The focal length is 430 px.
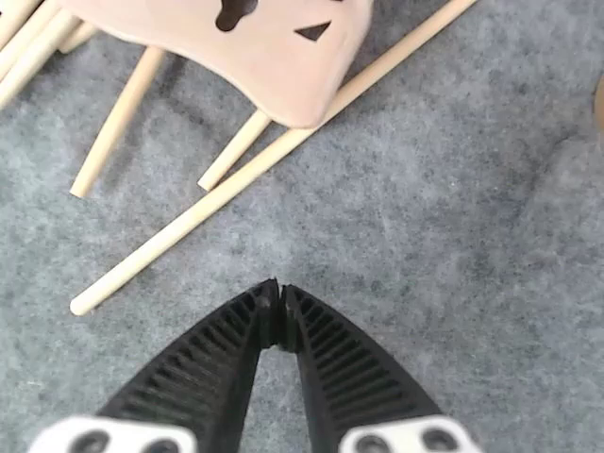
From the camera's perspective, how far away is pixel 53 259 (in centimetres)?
13.3

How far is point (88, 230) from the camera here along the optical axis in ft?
0.440

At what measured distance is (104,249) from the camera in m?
0.134

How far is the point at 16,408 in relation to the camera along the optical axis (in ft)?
0.427

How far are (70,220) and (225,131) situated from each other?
0.182ft

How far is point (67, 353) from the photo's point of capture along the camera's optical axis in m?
0.132

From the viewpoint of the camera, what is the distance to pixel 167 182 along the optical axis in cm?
13.6

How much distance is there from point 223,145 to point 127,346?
0.069 m

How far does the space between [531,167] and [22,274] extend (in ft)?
0.546

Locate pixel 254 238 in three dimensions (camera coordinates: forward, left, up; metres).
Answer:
(0.137, 0.014, -0.005)

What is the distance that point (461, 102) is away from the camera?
143 mm

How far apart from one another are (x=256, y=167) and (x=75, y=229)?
0.195 ft

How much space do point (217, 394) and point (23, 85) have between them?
0.374 feet

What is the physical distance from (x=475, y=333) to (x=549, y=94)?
0.274 feet

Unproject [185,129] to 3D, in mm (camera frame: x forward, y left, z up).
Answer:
(138, 36, 30)

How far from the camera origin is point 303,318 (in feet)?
0.371

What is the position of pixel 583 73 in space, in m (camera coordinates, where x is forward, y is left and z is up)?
(0.146, -0.097, 0.051)

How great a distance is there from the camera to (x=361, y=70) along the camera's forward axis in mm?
142
